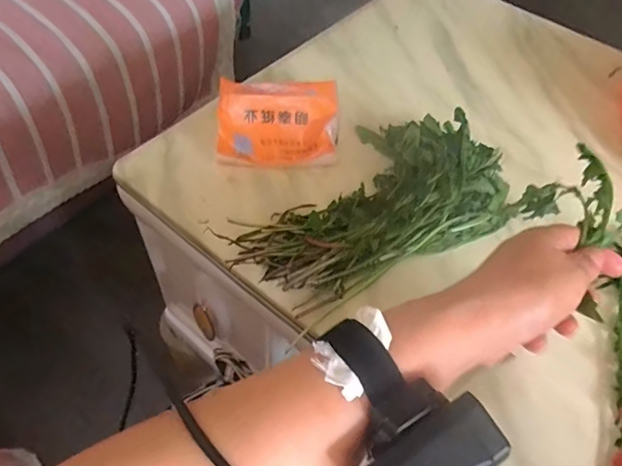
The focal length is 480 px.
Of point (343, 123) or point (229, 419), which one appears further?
point (343, 123)

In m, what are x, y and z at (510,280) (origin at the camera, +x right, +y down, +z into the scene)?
(0.111, 0.026, 0.267)

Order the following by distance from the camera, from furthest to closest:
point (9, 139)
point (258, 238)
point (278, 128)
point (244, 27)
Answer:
1. point (244, 27)
2. point (9, 139)
3. point (278, 128)
4. point (258, 238)

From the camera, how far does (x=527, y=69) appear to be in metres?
0.651

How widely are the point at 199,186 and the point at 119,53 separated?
21.69 inches

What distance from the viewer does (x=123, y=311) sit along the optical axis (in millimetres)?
1237

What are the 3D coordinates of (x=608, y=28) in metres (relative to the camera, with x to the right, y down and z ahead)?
(0.942, -0.649, 1.523)

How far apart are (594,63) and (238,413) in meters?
0.688

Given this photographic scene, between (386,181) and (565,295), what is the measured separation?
255 millimetres

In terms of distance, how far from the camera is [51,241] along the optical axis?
1.000 meters

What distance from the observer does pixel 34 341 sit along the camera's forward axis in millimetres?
1049

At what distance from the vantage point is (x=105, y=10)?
84.9cm

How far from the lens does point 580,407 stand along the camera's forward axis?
38.5cm

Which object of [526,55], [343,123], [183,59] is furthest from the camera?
[183,59]

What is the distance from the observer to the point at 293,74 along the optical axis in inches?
23.88

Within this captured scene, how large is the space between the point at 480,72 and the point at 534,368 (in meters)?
0.408

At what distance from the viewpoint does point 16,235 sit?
897 millimetres

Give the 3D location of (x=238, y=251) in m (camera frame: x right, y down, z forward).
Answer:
(-0.067, 0.017, 0.444)

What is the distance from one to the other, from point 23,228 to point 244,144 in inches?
24.82

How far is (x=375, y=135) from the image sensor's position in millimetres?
559

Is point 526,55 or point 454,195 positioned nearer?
point 454,195

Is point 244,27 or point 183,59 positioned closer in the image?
point 183,59

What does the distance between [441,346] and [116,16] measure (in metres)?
0.870
